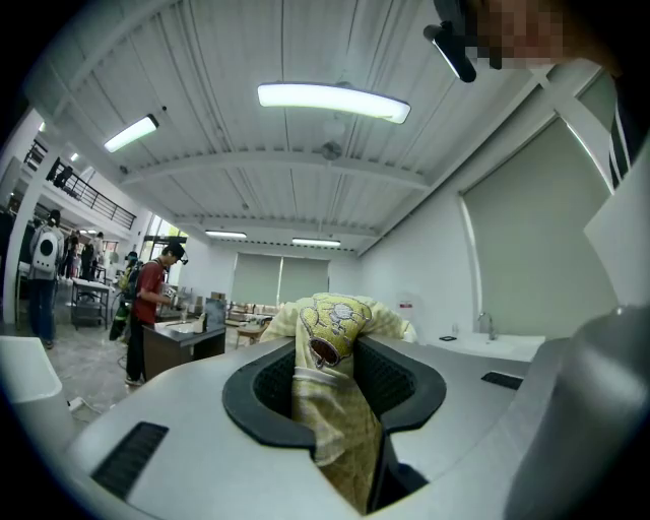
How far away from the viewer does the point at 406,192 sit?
2.296 meters

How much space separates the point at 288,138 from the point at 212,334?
7.456 feet

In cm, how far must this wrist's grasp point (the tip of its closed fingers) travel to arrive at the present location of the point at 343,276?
420.4

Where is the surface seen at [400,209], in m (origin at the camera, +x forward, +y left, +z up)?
(2.642, -1.328, 0.929)

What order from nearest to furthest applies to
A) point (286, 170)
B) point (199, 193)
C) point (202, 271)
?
point (286, 170)
point (199, 193)
point (202, 271)

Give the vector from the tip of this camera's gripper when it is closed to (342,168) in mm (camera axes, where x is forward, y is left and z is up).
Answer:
(1548, -152, 1136)

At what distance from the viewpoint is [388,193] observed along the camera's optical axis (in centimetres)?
238.3

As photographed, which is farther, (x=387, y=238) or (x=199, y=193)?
(x=387, y=238)

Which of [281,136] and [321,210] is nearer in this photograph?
[281,136]

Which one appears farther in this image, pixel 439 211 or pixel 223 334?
pixel 439 211

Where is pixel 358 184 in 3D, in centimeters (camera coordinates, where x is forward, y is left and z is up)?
(224.0, -44.9, 117.6)

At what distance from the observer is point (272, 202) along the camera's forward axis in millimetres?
2785

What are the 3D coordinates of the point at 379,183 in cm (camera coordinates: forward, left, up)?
(217.2, -77.2, 117.9)

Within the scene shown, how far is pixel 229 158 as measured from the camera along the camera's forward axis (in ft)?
5.013

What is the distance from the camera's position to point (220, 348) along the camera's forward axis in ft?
4.608

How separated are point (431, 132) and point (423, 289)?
2111 mm

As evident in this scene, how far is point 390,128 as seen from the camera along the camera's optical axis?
4.233 ft

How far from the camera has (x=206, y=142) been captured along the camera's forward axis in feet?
4.485

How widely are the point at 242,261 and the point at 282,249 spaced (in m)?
1.241

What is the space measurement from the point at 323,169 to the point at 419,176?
1.337m

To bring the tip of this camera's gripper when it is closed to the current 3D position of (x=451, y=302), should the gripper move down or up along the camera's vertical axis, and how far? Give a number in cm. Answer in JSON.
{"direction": "down", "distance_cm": 47.2}

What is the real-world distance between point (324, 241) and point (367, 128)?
258.2cm

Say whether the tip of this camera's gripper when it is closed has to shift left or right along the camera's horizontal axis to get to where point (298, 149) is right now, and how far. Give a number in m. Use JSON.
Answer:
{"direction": "left", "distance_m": 0.393}

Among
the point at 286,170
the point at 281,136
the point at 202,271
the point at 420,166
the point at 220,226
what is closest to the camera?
the point at 281,136

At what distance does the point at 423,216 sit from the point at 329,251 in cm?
267.8

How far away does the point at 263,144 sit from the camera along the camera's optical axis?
1.547 m

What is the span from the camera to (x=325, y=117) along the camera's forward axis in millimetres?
1231
